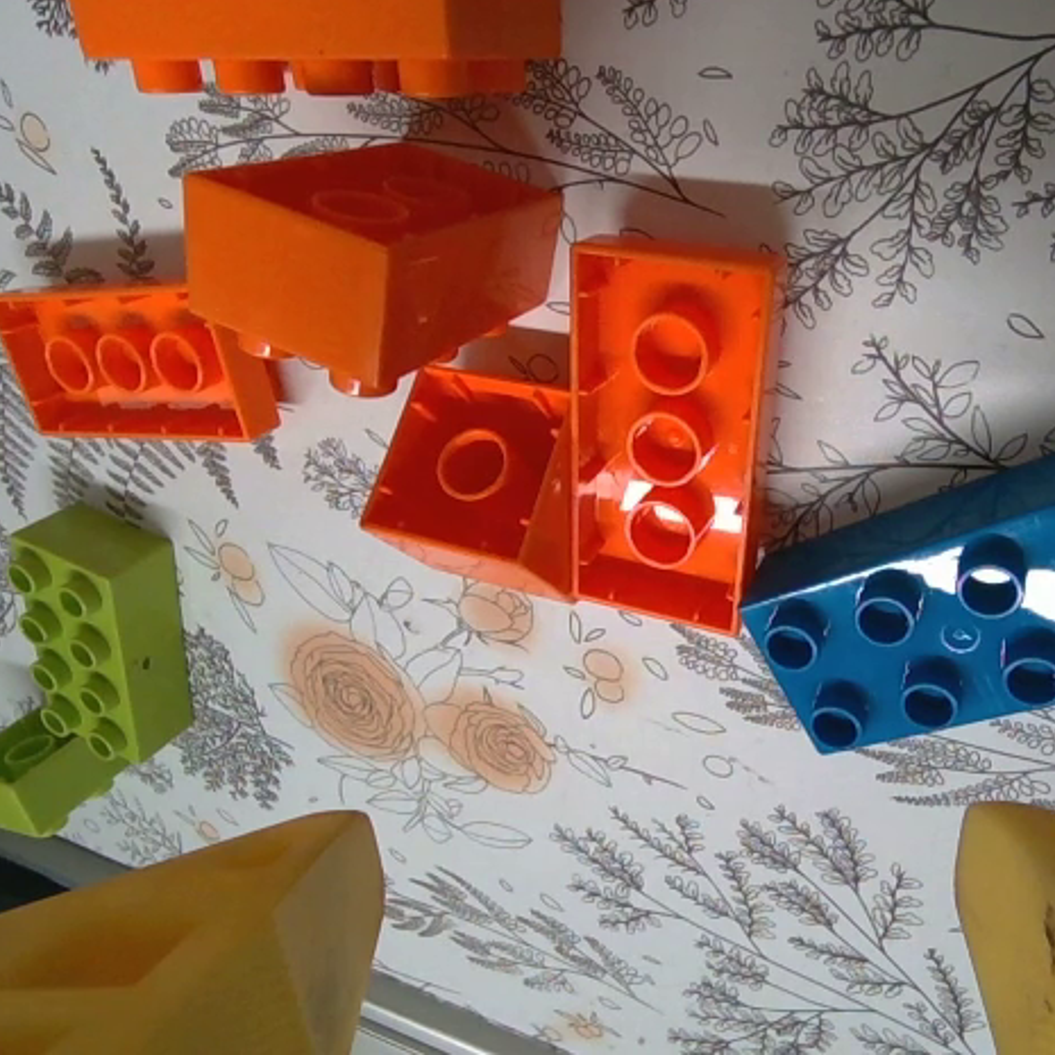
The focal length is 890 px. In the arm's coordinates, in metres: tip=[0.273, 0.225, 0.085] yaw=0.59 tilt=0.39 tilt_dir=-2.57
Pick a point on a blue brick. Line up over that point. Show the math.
Blue brick: pixel (981, 613)
Going straight down, the gripper lands at: (795, 596)
Gap right in the image: about 0.028 m
Gap up in the image: about 0.005 m
Image right, in the arm's axes = (cos(yaw), sin(yaw)) = (cos(0.59), sin(0.59)) = (0.831, 0.556)
Image up, in the arm's axes = (-sin(yaw), cos(yaw)) = (-0.556, 0.831)
Move = gap right * image right + gap up * image up = 0.028 * (0.831, 0.556) + 0.005 * (-0.556, 0.831) = (0.020, 0.020) m
New position = tip + move = (0.273, 0.225) + (0.020, 0.020) = (0.293, 0.245) m
Length of the move = sqrt(0.020^2 + 0.020^2) = 0.028 m
Lined up to begin with (within 0.02 m)? 0.028 >= 0.02, so no
